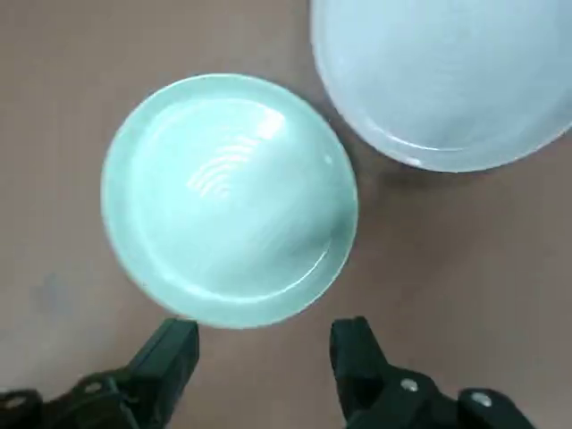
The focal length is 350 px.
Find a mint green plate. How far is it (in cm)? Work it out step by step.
Location: (229, 194)
Edges: (105, 159), (352, 241)
Apparent size = sqrt((352 - 105)^2 + (241 - 159)^2) = 260 px
Real size: about 18.7 cm
Distance = focal length * real size / apparent size = 350 * 18.7 / 260 = 25.2 cm
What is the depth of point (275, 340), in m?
0.29
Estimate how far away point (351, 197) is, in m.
0.24
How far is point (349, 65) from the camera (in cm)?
23.0
